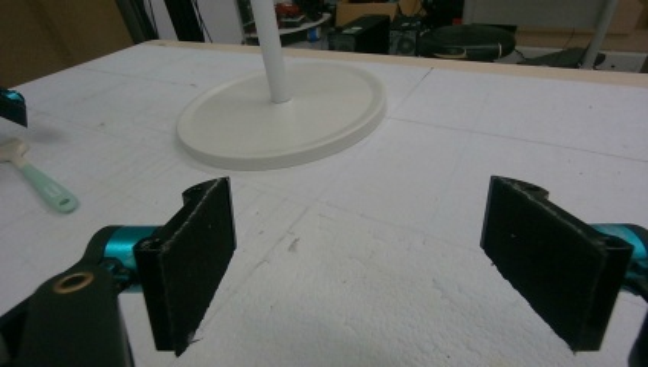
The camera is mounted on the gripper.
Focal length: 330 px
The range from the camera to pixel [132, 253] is 2.8 in.
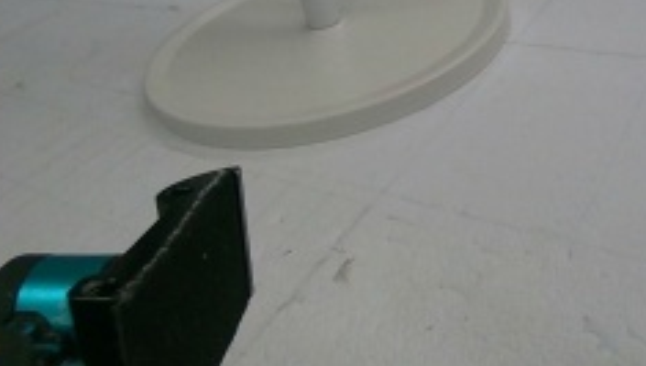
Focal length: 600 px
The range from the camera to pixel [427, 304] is 7.1 in.
